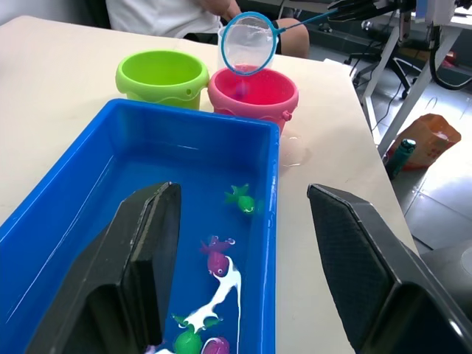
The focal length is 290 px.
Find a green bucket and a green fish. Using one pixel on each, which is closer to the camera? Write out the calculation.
Green bucket: pixel (169, 77), depth ≈ 42.6 cm
Green fish: pixel (245, 202), depth ≈ 30.7 cm
Comparison: 30.7 < 42.6
Closer: green fish
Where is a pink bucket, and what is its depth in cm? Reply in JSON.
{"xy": [266, 95], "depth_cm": 41.5}
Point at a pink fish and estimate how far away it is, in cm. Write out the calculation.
Pixel: (218, 263)
Opposite edges: (201, 252), (225, 257)
Span in the image = √((225 - 201)² + (257 - 252)²) = 25 px
Actual span ≈ 2.3 cm
Depth = focal length · actual span / span in the image = 290 · 2.3 / 25 = 26.7 cm
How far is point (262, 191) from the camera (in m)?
0.27
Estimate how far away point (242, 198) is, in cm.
31.3
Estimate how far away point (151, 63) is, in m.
0.41
